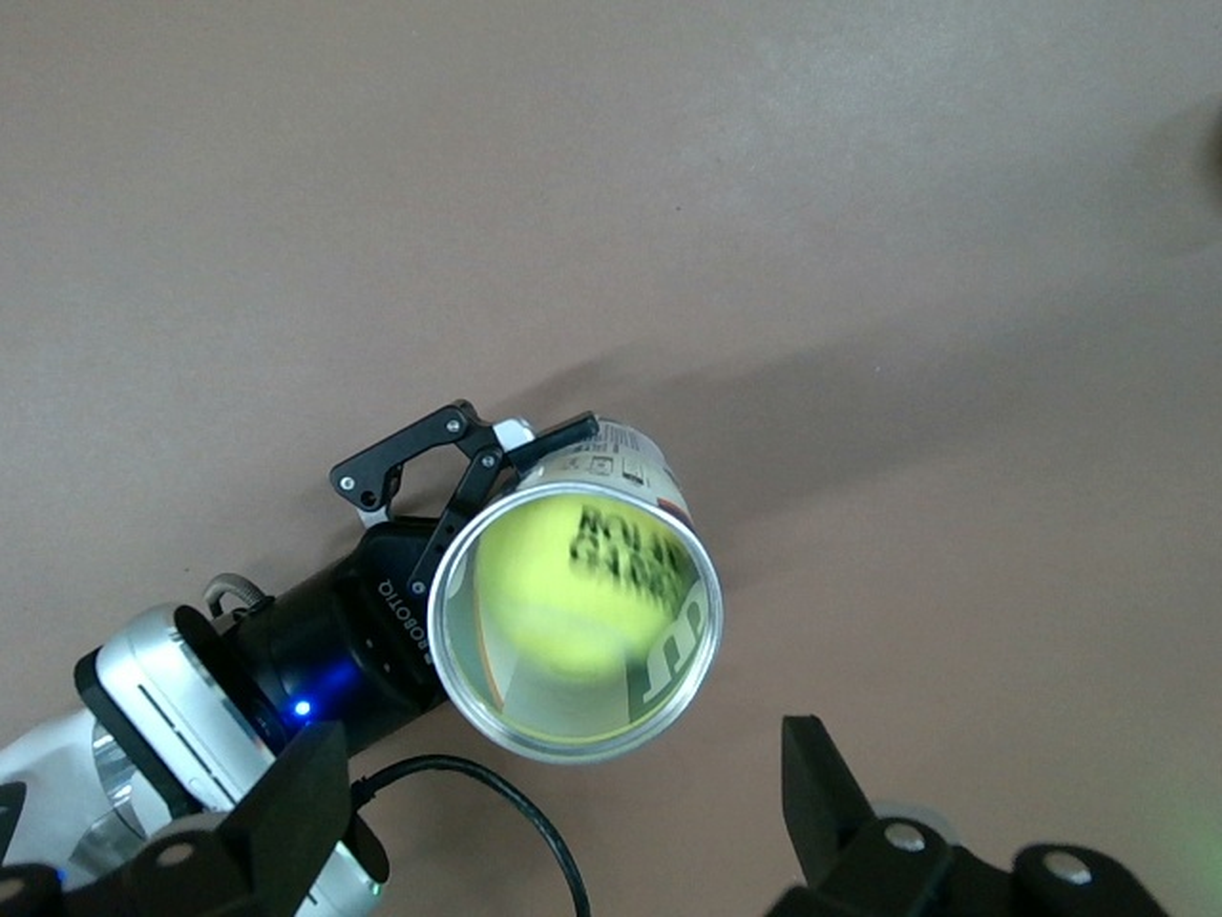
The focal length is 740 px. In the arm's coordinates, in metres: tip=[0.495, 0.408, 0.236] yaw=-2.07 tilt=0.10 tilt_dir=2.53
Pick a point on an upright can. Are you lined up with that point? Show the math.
Upright can: at (579, 612)
Spot straight below the gripper: (578, 628)
Error right in the picture ≈ 0.001 m
Error up in the picture ≈ 0.005 m
Picture right, in the arm's axes = (cos(yaw), sin(yaw)) = (cos(-2.07), sin(-2.07)) = (-0.479, -0.878)
Picture up, in the arm's axes = (-sin(yaw), cos(yaw)) = (0.878, -0.479)
Move = error right · picture right + error up · picture up = 0.001 · (-0.479, -0.878) + 0.005 · (0.878, -0.479) = (0.004, -0.003) m
Target = tip + move = (0.495, 0.408) + (0.004, -0.003) = (0.499, 0.405) m
Distance to move = √(0.004² + (-0.003)²) = 0.005 m
Lined up (within 0.02 m)? 0.005 < 0.02, so yes
